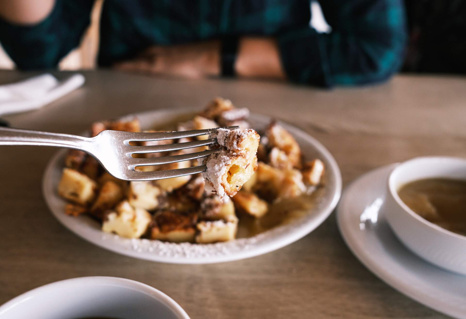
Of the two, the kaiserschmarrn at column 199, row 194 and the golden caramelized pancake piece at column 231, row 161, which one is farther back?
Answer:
the kaiserschmarrn
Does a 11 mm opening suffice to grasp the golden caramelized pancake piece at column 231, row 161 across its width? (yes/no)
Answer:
no
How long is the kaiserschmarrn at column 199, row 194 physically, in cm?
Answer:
20.1 cm
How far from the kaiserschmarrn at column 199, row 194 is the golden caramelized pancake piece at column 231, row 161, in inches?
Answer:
4.4 in
